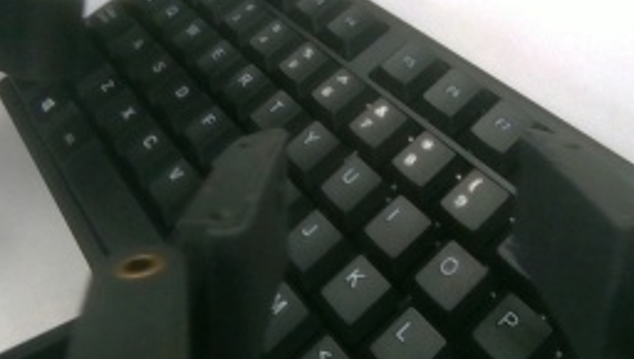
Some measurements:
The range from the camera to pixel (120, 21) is twenty-two centimetres.
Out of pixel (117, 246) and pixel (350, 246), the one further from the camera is pixel (117, 246).
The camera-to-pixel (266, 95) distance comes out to eighteen centimetres.
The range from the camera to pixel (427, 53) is seventeen centimetres.
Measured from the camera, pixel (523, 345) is twelve centimetres away.
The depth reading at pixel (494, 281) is thirteen centimetres.
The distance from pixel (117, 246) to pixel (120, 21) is ten centimetres.
